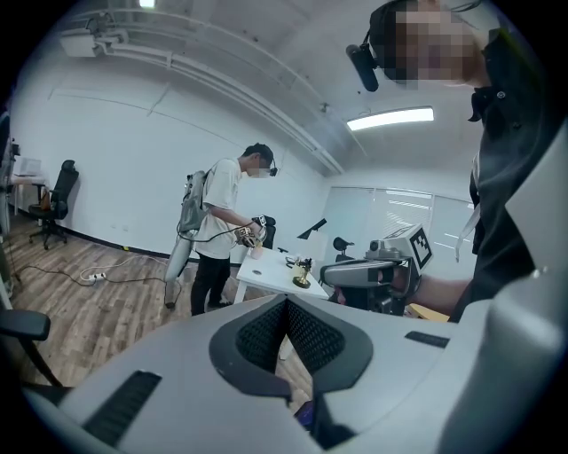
[request] Range to the spot at pixel x=359, y=188, in metres? Answer in JSON.
[reply] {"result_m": 2.45}
[request] camera to the spot at pixel x=388, y=207 distance pls
(in metres) Answer in JSON.
[reply] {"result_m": 1.97}
[request] Find a person. Give the pixel, then the depth in metres. Answer in JSON.
[reply] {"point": [222, 231], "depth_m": 0.83}
